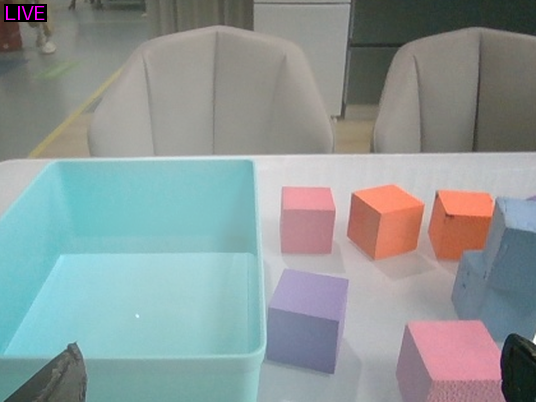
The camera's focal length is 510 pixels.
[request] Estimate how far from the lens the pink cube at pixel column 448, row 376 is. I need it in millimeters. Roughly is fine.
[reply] 348 mm
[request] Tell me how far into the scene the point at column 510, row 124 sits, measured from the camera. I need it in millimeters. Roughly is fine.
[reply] 1076 mm
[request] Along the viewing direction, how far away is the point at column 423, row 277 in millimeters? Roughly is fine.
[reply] 568 mm
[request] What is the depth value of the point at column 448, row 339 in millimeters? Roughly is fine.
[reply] 382 mm
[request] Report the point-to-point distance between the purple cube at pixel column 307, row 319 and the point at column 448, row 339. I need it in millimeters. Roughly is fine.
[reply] 106 mm
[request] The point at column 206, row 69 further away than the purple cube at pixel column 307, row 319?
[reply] yes
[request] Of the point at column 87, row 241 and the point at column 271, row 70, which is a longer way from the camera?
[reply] the point at column 271, row 70
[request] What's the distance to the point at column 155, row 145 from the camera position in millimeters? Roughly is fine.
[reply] 1061 mm
